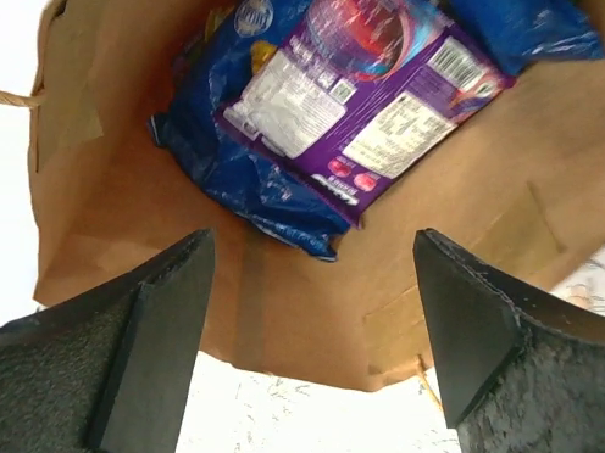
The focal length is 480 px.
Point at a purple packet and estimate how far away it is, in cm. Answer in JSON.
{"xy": [376, 77], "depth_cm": 28.5}
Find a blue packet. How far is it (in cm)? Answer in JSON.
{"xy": [229, 172], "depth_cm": 36.1}
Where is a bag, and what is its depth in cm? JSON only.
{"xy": [587, 147], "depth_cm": 21.0}
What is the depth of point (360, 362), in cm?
30.4
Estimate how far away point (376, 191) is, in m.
0.352
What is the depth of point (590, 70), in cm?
23.4
